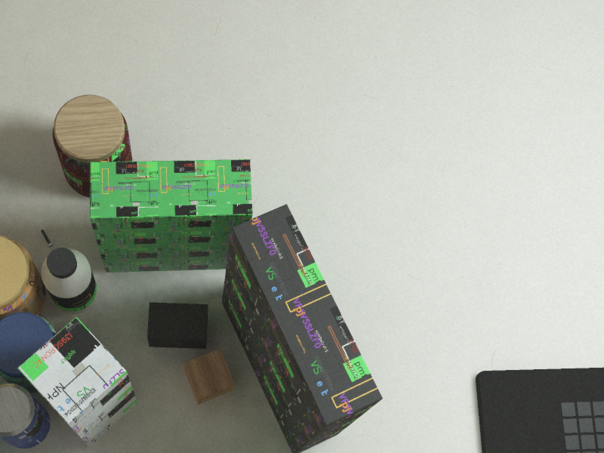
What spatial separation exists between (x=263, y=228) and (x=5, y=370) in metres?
0.335

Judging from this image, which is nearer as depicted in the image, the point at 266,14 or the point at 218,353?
the point at 218,353

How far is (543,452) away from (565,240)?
0.866 feet

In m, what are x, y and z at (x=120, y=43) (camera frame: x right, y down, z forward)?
(-0.227, -0.229, 1.330)

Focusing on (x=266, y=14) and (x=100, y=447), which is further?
(x=266, y=14)

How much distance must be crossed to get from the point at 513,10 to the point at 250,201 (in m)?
0.540

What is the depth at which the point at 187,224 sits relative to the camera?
3.538 feet

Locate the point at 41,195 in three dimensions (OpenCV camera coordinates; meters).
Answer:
(-0.310, -0.036, 1.262)

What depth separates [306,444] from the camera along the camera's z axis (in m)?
1.079

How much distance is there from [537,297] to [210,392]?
0.416 m

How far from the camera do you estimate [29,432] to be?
108.1 cm

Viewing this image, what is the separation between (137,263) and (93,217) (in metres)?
0.180

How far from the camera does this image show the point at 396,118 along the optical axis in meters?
1.338

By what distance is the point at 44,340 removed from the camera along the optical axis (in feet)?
3.635

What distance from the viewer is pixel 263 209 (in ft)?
4.216

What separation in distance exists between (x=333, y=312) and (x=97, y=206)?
0.268 meters

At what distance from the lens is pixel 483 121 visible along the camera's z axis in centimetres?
134.9

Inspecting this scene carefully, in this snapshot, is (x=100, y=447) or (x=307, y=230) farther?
(x=307, y=230)

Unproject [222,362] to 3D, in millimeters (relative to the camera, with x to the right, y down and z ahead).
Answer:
(-89, 152, 1182)

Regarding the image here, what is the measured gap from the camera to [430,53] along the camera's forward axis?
1.370 meters

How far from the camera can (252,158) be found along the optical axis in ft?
4.275

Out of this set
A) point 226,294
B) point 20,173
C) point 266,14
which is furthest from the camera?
point 266,14

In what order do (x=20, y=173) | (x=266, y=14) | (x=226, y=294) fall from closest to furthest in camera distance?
(x=226, y=294), (x=20, y=173), (x=266, y=14)
